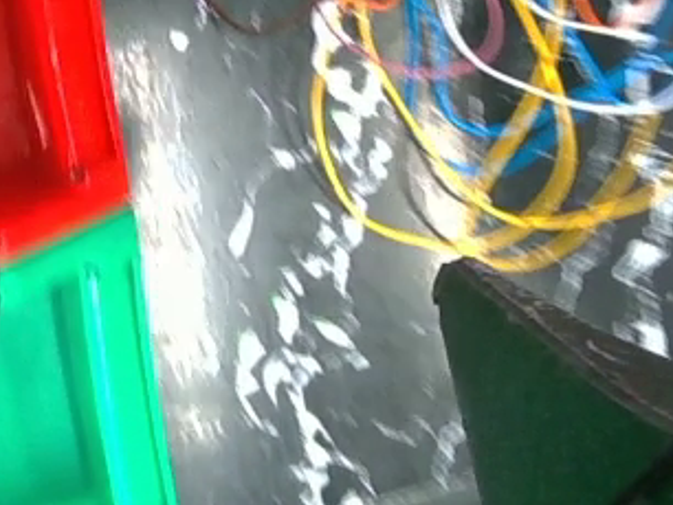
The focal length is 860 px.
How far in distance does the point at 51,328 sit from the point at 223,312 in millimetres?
62

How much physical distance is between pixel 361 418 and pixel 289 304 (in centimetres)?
5.8

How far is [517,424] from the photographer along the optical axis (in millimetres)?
115

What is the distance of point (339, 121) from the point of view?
0.316 metres

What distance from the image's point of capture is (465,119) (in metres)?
0.335

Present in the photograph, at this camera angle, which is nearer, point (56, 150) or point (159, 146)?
point (56, 150)

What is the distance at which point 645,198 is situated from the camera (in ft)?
1.234

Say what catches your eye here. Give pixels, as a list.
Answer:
- cables (526, 27)

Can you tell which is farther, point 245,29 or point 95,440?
point 245,29

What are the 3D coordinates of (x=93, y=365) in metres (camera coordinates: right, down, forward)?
(-0.074, 0.034, 0.257)

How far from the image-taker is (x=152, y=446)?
0.278 m

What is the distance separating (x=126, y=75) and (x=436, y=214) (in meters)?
0.131

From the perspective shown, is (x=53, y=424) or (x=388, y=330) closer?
(x=53, y=424)

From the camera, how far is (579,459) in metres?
0.096

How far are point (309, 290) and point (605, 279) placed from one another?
5.23 inches

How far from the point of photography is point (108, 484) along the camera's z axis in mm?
271

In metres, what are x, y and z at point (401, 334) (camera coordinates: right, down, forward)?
(0.024, 0.032, 0.347)

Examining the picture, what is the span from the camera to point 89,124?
0.244m
